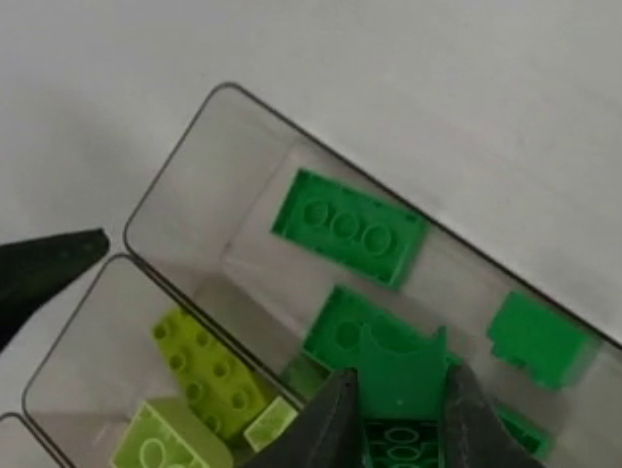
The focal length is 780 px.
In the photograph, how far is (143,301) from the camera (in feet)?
1.257

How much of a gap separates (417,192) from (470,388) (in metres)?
0.205

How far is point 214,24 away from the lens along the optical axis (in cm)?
40.2

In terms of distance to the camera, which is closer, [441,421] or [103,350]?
[441,421]

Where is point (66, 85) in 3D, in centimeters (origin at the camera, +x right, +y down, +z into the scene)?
(-12.8, -7.8, 44.4)

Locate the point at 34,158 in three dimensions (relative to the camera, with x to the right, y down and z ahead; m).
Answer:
(-0.144, -0.039, 0.442)

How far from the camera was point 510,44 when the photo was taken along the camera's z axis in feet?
1.049

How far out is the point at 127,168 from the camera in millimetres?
408

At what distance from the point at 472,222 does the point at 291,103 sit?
4.25 inches

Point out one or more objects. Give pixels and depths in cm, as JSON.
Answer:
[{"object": "dark green lego", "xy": [403, 366], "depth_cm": 13.6}]

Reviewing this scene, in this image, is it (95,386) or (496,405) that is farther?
(95,386)

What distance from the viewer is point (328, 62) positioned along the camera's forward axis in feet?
1.191

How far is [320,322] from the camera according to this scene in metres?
0.319

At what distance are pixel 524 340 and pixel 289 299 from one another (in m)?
0.119

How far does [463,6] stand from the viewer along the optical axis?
13.20 inches

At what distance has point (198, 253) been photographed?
37.3 cm

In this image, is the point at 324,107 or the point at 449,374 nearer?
the point at 449,374

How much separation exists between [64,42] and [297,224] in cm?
19.6
